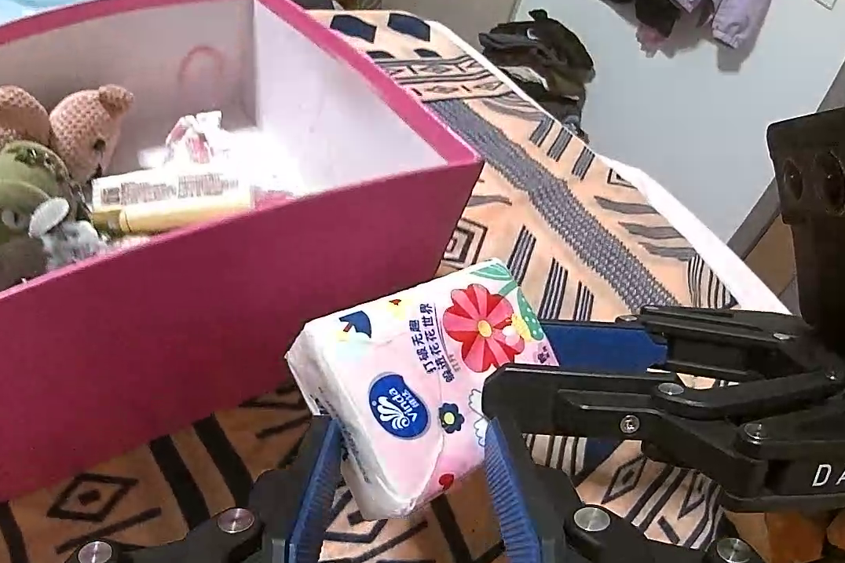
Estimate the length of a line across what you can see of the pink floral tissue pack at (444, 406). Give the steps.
Real size ≈ 4.9 cm
Edge pixels: (390, 296), (475, 467)
Size in pixels = √((475 − 390)² + (467 − 296)²) = 191 px
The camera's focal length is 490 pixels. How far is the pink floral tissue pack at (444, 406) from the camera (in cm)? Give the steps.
Depth = focal length × real size ÷ size in pixels = 490 × 4.9 ÷ 191 = 12.6 cm
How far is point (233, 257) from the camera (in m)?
0.13
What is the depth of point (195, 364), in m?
0.15
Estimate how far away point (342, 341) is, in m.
0.11
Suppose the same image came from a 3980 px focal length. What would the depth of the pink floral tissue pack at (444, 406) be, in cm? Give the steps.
Depth = focal length × real size ÷ size in pixels = 3980 × 4.9 ÷ 191 = 102.1 cm
